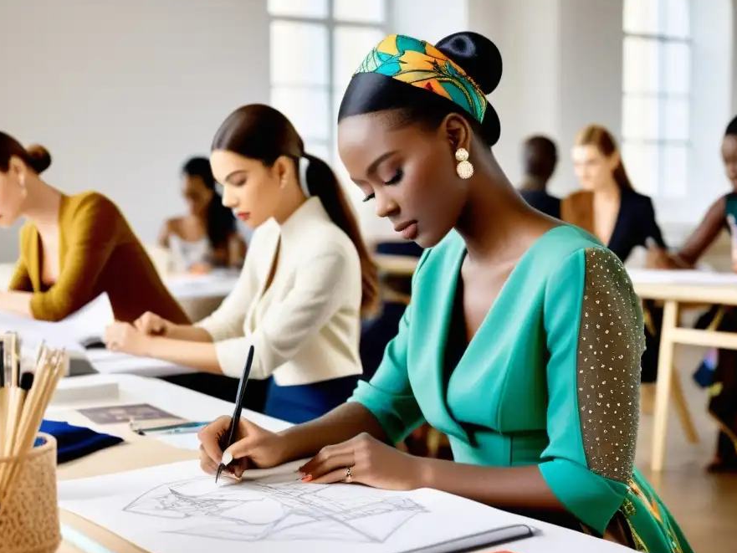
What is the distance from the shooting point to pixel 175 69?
6.71 metres

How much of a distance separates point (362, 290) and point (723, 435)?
2.35m

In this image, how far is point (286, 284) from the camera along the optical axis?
7.72 ft

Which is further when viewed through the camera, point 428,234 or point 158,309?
point 158,309

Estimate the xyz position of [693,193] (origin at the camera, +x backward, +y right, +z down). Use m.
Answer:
(-9.17, 2.93, -0.75)

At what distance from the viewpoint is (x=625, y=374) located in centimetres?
118

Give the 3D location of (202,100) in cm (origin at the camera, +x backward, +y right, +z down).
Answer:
(-684, -111, -118)

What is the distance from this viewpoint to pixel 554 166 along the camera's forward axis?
18.7 ft

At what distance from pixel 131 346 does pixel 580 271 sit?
1.32m

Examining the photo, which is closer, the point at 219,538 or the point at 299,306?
the point at 219,538

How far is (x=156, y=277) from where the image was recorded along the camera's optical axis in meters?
3.04

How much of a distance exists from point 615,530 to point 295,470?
15.7 inches

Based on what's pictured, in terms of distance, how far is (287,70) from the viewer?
760 centimetres

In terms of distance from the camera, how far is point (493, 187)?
1.30m

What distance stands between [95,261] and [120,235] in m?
0.12

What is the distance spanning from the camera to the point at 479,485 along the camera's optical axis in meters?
1.18

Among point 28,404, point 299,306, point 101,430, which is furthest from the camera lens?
point 299,306

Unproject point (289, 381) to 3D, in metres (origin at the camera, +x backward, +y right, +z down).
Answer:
(-2.39, -0.19, 0.25)

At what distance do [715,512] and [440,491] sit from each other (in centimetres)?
256

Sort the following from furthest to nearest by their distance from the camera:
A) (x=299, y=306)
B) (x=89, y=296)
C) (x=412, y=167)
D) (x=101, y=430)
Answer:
(x=89, y=296) > (x=299, y=306) > (x=101, y=430) > (x=412, y=167)

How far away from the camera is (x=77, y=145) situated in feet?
21.0

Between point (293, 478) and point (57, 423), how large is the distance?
44 centimetres

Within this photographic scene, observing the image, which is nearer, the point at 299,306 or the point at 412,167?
the point at 412,167
